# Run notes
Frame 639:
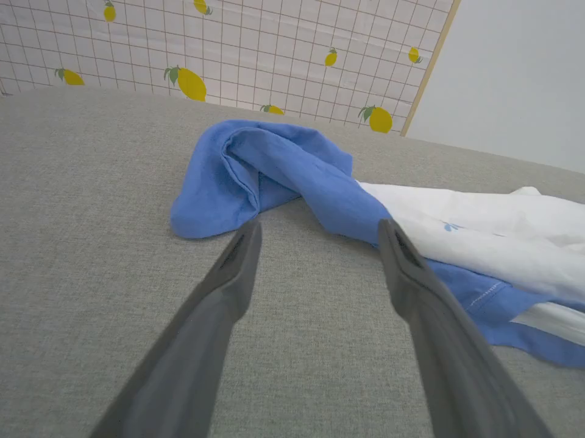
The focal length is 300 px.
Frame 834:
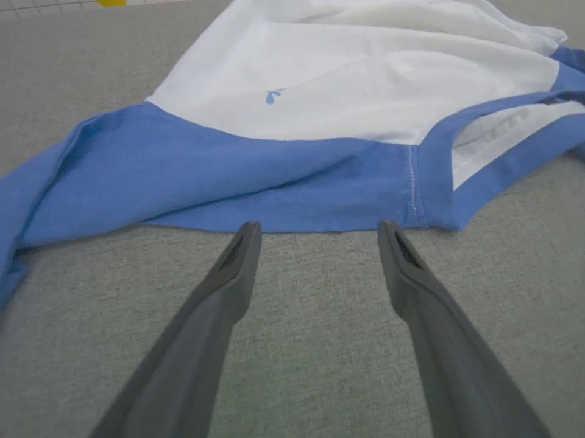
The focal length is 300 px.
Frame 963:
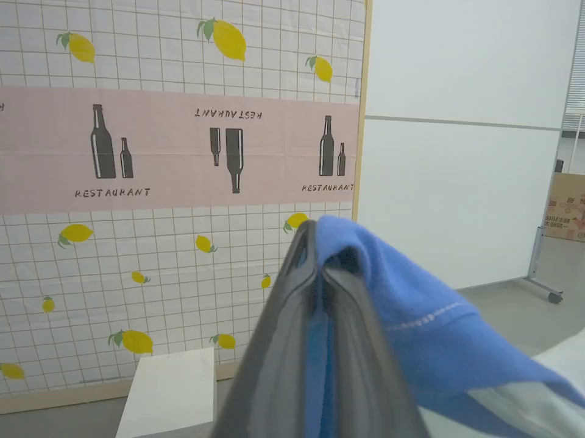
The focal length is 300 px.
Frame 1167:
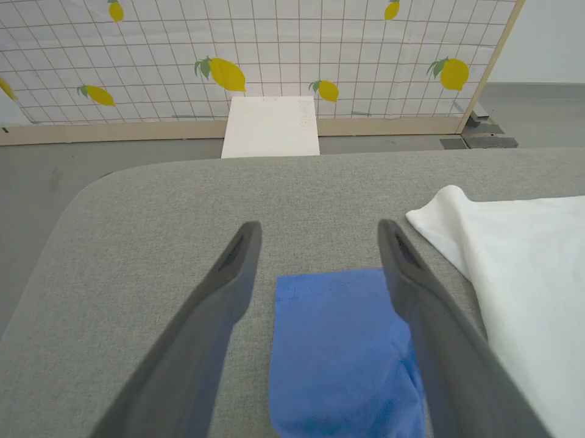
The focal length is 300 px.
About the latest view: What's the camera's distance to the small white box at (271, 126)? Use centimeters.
71.8 centimeters
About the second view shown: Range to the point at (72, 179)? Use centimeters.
17.0 centimeters
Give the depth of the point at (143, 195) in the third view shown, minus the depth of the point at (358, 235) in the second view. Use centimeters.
63.8 centimeters
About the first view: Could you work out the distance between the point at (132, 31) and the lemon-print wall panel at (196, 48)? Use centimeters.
16.6 centimeters
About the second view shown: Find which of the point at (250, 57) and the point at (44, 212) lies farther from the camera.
the point at (250, 57)
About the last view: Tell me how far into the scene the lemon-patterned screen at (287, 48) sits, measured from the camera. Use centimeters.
69.7 centimeters
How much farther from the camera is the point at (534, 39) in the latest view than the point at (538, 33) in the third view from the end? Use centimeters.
56.2 centimeters
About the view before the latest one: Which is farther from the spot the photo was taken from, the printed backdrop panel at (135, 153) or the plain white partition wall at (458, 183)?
the plain white partition wall
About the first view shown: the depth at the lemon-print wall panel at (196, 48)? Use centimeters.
82.2 centimeters
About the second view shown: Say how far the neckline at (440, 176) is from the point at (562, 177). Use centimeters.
10.9 centimeters
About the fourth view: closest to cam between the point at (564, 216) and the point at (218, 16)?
the point at (564, 216)
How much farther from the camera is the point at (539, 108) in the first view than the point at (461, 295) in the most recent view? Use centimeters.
85.2 centimeters
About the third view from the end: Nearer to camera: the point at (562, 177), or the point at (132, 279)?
the point at (132, 279)
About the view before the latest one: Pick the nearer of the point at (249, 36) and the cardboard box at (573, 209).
the point at (249, 36)
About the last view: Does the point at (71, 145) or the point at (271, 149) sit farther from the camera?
the point at (71, 145)
